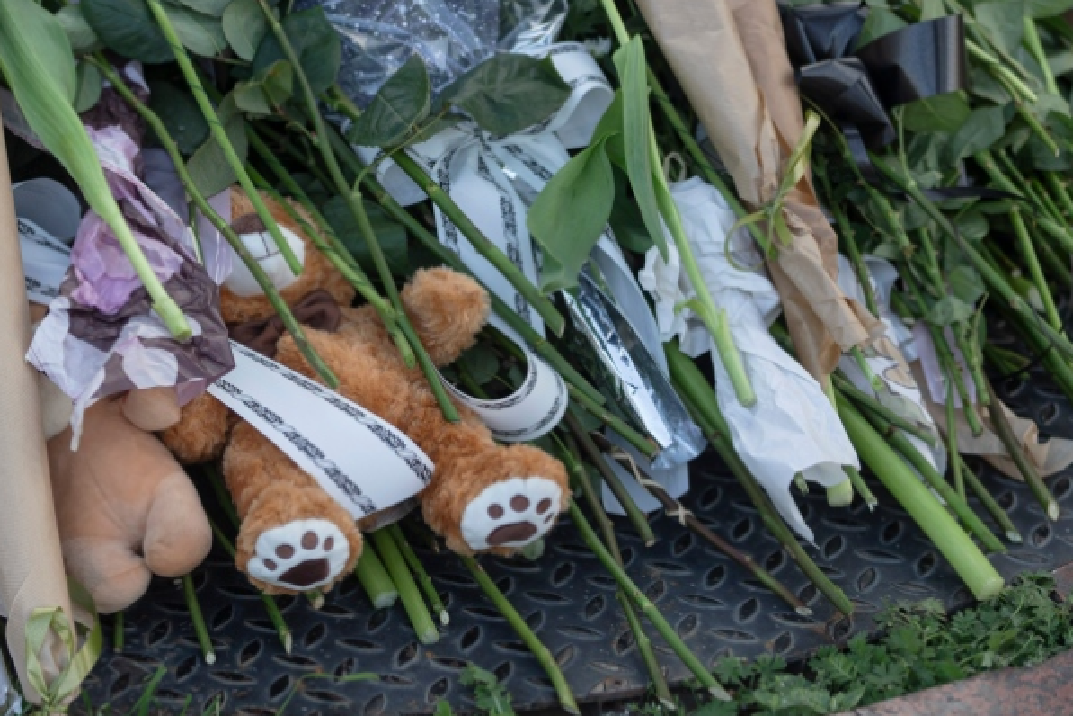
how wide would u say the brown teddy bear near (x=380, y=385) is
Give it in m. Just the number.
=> 0.22
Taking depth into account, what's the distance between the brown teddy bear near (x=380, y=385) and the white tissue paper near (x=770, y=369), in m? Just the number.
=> 0.24
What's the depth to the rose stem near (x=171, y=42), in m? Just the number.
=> 1.22
